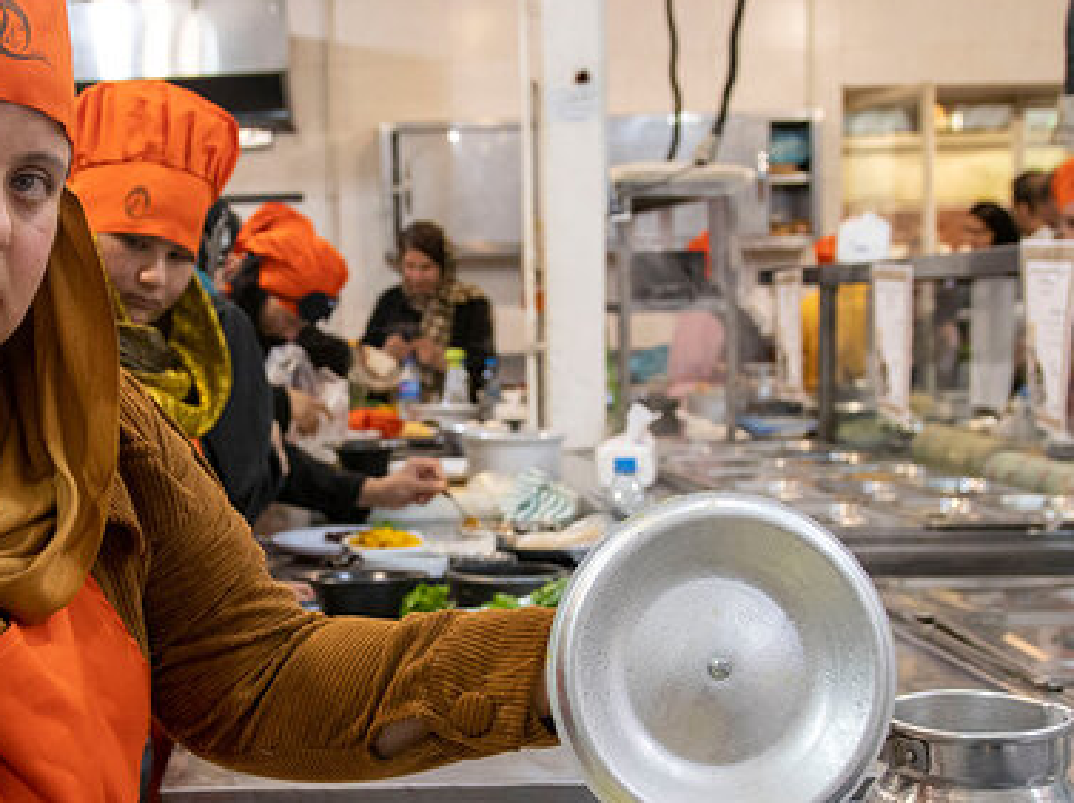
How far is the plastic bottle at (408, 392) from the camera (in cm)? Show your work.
Endpoints: (409, 356), (409, 419)
Physical size ≈ 27.2 cm
Size in the image = 419 − 356 = 63 px
Focal length ≈ 1600 px
Distance from the camera = focal length × physical size ÷ size in the image = 1600 × 27.2 ÷ 63 = 690.8 cm
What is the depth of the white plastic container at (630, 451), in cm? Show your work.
Endpoints: (634, 402), (634, 490)
Physical size ≈ 18.4 cm
Size in the image = 490 − 402 = 88 px
Distance from the camera = focal length × physical size ÷ size in the image = 1600 × 18.4 ÷ 88 = 334.5 cm
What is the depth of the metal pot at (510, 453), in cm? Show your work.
Endpoints: (461, 448), (563, 456)
Physical size ≈ 23.0 cm
Size in the image = √((563 − 461)² + (456 − 448)²) = 102 px
Distance from the camera = focal length × physical size ÷ size in the image = 1600 × 23.0 ÷ 102 = 360.8 cm
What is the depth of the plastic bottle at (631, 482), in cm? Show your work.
Endpoints: (629, 455), (626, 518)
Physical size ≈ 13.0 cm
Size in the image = √((629 − 626)² + (518 − 455)²) = 63 px
Distance from the camera = focal length × physical size ÷ size in the image = 1600 × 13.0 ÷ 63 = 330.2 cm
